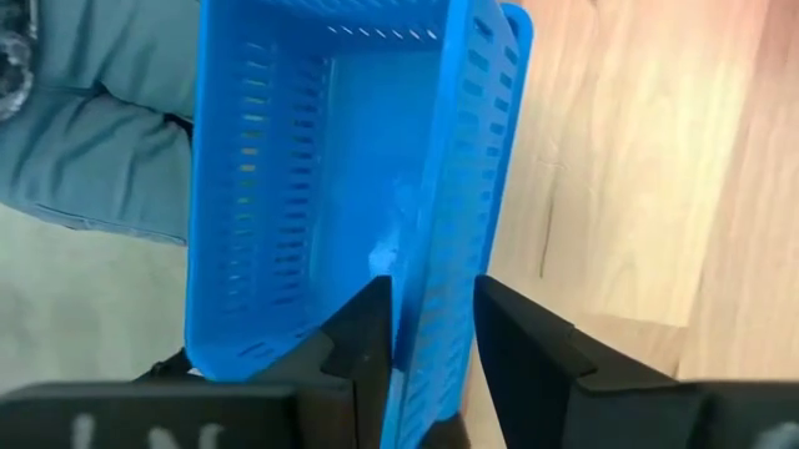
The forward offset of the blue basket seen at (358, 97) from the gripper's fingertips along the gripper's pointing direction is 0.115 metres.
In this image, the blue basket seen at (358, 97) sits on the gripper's left.
